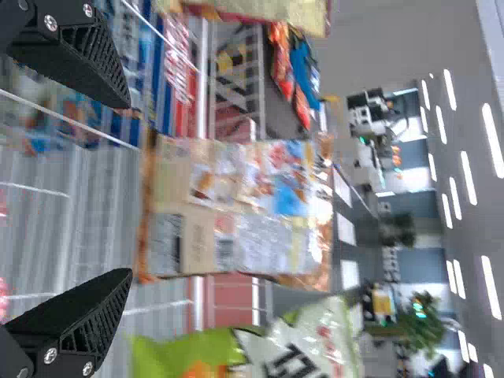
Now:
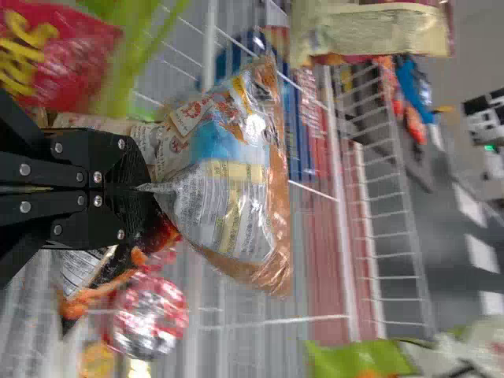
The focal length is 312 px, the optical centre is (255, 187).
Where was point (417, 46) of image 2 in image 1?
[296, 17]
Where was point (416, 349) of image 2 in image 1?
[248, 337]
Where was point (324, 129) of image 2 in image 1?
[193, 94]
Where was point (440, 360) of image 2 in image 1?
[269, 347]
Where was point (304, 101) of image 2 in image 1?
[171, 55]
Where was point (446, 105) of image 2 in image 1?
[331, 95]
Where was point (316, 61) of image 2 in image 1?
[189, 10]
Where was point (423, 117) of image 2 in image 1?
[309, 102]
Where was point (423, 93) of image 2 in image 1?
[313, 79]
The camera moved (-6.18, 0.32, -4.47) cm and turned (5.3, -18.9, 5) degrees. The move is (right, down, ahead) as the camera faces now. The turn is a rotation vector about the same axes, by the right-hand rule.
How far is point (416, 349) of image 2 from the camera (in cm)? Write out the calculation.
In image 1: (248, 337)
Lens distortion: small
Corrected for the turn = (248, 337) rotated by (-5.3, 18.9, -5) degrees = (373, 380)
Shift in x = 373 - 416 = -43 px
Pixels from centre = 373 - 255 = 118 px
Depth = (focal length · move right - pixels from centre · move ahead) / shift = (312 · (-6.18) - 118 · (-4.47)) / (-43) = (-1928.16 - (-527.46)) / (-43) = -1400.7 / (-43) = 32.6 cm
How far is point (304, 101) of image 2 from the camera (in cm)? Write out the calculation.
In image 1: (171, 55)
Lens distortion: small
Corrected for the turn = (171, 55) rotated by (-5.3, 18.9, -5) degrees = (268, 95)
Shift in x = 268 - 304 = -36 px
Pixels from centre = 268 - 255 = 13 px
Depth = (focal length · move right - pixels from centre · move ahead) / shift = (312 · (-6.18) - 13 · (-4.47)) / (-36) = (-1928.16 - (-58.11)) / (-36) = -1870.05 / (-36) = 51.9 cm
